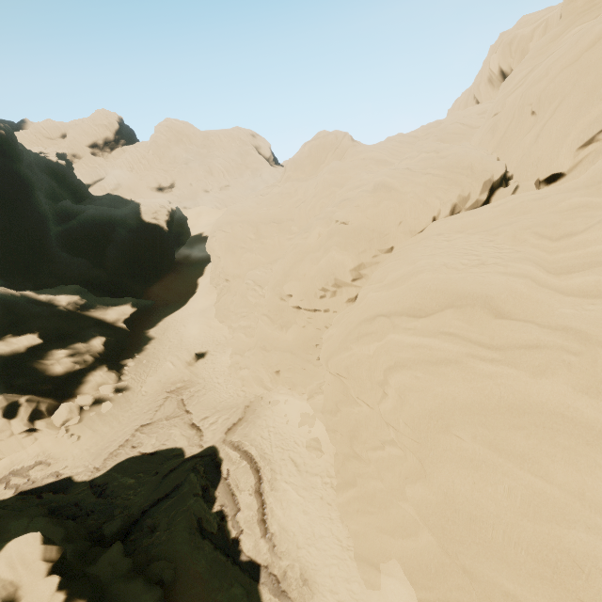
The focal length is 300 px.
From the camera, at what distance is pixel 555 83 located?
13984mm

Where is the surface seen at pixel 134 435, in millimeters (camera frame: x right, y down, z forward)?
(-11128, 8997, 20062)

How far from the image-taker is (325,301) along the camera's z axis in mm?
17547

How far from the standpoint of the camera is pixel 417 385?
8.35 metres

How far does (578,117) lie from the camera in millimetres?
13047

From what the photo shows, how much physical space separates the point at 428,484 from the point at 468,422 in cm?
236

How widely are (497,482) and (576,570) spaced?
1.78 m

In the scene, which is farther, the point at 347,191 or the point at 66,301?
the point at 66,301

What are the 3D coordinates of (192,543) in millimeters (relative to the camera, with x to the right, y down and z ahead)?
(-4844, 10800, 13422)

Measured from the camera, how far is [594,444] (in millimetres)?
6406

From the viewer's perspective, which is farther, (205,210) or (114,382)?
(205,210)

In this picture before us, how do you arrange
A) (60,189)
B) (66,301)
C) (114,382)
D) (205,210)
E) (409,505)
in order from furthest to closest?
(205,210), (60,189), (66,301), (114,382), (409,505)

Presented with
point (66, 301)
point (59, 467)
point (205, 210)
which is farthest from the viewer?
point (205, 210)

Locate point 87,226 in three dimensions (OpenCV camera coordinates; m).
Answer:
(-31.10, -10.92, 43.94)

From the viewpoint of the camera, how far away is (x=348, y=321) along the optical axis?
11820mm

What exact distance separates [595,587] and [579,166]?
15.7 m

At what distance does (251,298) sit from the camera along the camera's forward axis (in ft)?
80.3

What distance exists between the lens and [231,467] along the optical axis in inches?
650

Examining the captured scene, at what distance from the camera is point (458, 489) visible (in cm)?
747

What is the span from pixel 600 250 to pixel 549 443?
5511mm

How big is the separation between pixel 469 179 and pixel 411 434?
12019 millimetres

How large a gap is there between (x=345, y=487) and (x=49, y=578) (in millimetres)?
10286
